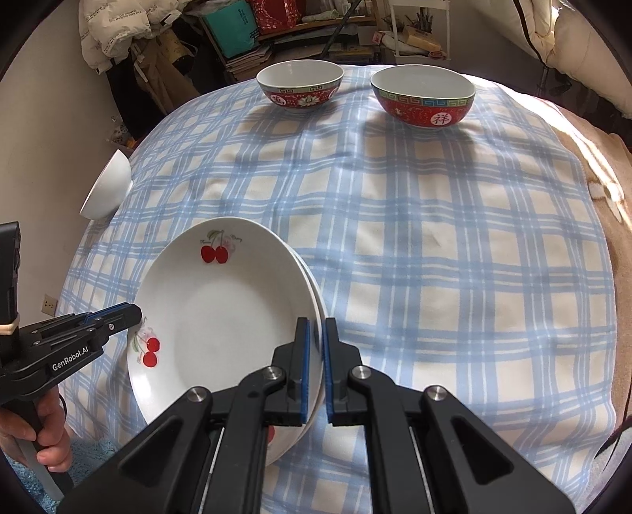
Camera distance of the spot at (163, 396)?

151mm

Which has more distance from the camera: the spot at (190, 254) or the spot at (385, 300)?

The spot at (190, 254)

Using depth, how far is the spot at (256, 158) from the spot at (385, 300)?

197mm

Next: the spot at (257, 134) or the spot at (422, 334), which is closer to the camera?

The spot at (422, 334)

